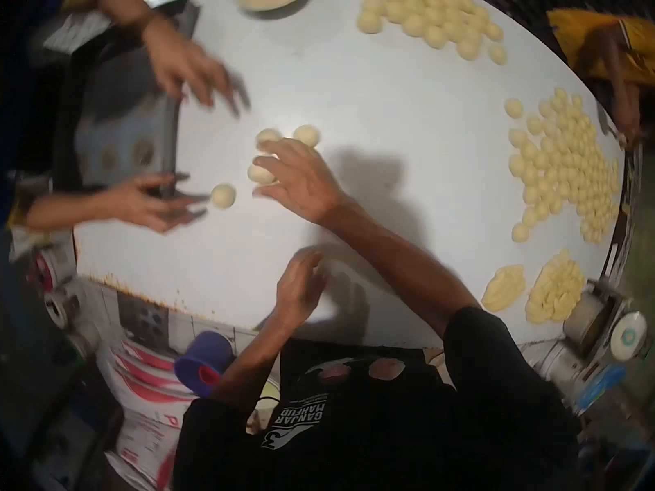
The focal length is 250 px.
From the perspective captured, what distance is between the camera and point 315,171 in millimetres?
346

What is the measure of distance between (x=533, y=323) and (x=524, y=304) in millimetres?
125

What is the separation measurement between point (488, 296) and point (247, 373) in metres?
0.599

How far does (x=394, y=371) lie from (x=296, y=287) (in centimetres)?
21.1

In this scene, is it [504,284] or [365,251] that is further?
[504,284]

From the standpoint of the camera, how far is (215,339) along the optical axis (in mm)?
1447

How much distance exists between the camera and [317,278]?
1.427ft

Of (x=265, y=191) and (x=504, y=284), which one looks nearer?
(x=265, y=191)

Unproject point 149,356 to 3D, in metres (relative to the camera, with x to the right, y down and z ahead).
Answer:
(-1.245, 0.767, 1.296)

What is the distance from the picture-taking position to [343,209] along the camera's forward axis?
345 mm

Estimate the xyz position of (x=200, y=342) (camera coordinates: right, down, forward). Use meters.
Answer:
(-0.826, 0.624, 1.393)

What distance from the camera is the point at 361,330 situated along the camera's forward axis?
574 millimetres

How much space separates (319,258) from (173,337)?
61.77 inches

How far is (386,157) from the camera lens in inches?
18.32

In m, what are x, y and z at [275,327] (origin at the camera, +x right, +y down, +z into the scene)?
(-0.096, 0.151, 0.440)

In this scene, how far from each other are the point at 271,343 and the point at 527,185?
2.268 feet

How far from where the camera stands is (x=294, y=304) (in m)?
0.429

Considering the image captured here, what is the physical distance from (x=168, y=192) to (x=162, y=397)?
1132 millimetres

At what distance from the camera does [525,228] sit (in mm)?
499

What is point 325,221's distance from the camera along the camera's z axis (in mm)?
357
